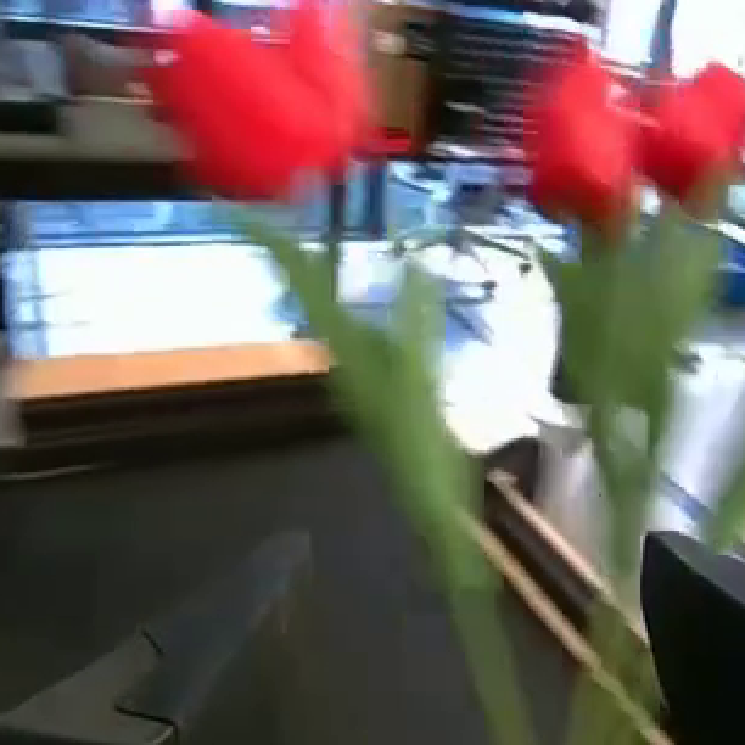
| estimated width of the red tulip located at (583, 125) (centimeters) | 2.6 |
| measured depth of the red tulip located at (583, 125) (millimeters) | 190 |
